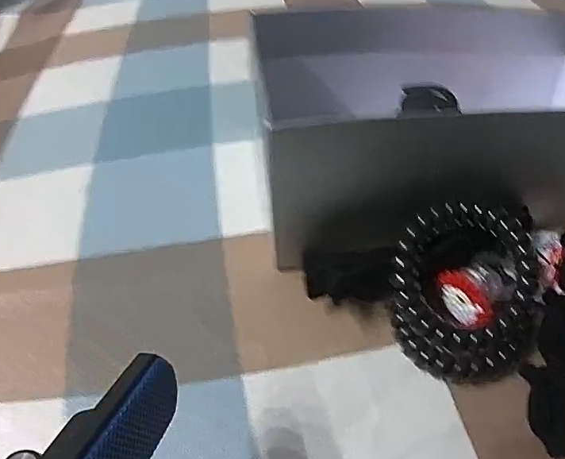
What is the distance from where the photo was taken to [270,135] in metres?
0.140

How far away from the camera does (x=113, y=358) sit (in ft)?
0.522

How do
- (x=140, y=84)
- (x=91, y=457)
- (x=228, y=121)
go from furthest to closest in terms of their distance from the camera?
(x=140, y=84) > (x=228, y=121) > (x=91, y=457)

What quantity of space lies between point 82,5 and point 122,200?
300mm

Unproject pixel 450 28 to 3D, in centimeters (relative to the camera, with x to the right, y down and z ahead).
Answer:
(8.0, -10.0, 21.7)

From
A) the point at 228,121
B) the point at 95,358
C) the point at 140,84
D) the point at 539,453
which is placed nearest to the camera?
the point at 539,453

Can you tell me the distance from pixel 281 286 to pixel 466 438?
0.275 ft

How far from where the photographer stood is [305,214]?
165 millimetres

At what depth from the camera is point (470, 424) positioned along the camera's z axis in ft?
0.445

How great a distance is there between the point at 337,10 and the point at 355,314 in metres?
0.135

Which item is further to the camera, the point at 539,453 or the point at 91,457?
the point at 539,453

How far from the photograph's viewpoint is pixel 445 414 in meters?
0.139

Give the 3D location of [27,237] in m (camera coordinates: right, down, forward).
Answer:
(-0.117, 0.004, 0.201)

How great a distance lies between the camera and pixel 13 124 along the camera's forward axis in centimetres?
26.6

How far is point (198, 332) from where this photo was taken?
0.166 m

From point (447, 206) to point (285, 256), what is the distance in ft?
0.199

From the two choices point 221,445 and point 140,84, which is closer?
point 221,445

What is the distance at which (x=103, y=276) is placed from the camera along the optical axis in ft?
0.604

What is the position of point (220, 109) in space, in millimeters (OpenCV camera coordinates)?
(-36, -65, 262)

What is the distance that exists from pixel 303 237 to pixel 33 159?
16.4 centimetres

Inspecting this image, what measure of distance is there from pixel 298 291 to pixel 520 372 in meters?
0.083

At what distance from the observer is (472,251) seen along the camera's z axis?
16.1 centimetres
